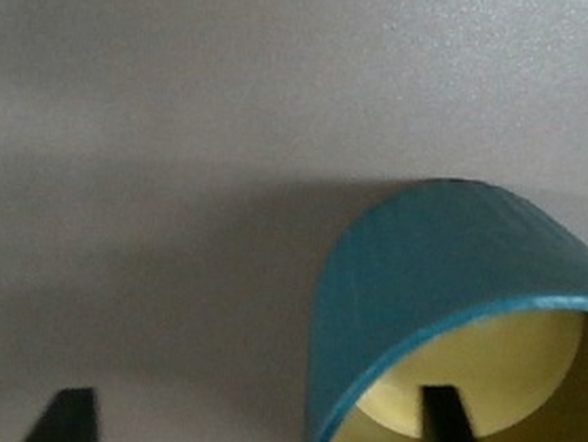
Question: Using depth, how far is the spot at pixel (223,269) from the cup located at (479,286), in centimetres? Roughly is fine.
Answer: 10 centimetres

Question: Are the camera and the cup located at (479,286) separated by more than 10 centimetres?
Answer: yes

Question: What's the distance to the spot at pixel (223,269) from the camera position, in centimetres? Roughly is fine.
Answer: 22 centimetres

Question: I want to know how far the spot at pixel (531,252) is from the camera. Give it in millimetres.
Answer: 153 millimetres

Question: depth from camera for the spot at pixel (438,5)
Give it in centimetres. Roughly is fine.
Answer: 20 centimetres

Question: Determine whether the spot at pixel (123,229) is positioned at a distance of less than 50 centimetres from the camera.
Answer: yes

